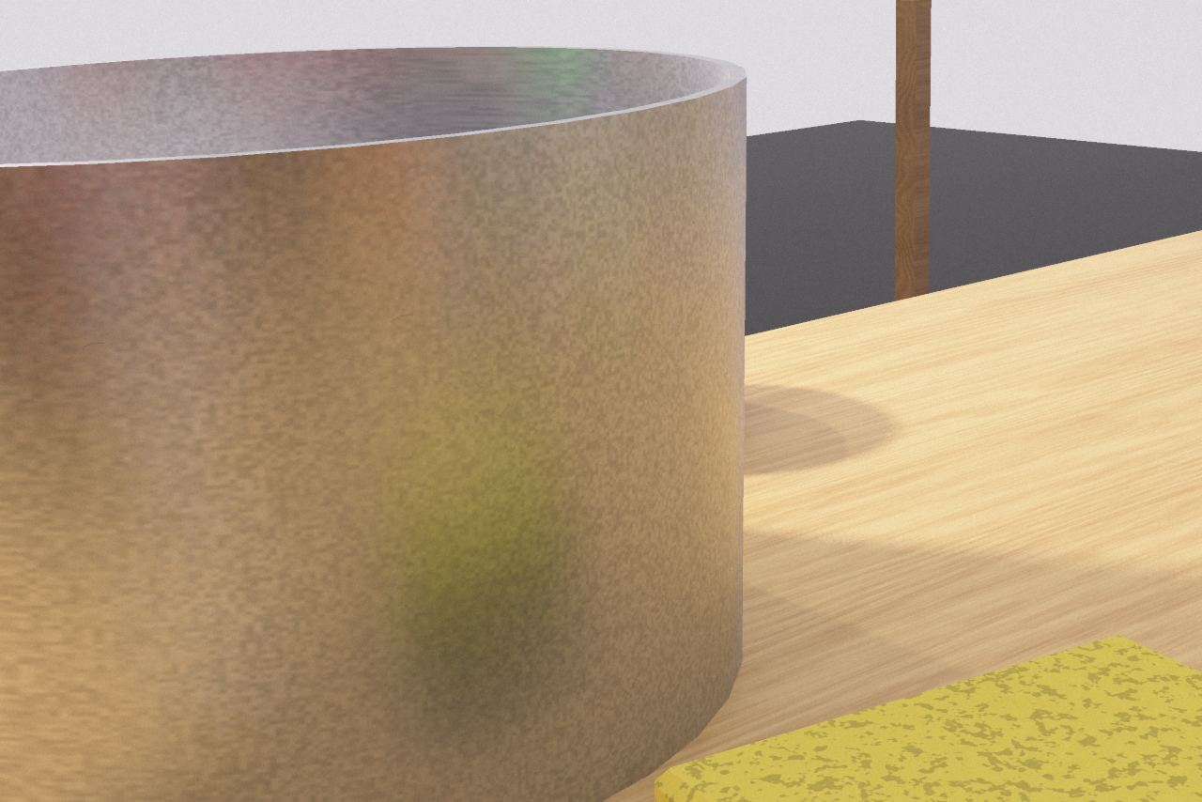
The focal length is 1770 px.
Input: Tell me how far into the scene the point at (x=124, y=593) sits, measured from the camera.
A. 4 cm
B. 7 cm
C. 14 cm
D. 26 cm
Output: D. 26 cm
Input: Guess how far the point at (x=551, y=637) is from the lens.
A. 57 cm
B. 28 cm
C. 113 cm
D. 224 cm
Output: B. 28 cm
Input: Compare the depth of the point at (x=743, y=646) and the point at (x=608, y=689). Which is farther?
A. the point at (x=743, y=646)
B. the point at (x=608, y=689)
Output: A. the point at (x=743, y=646)
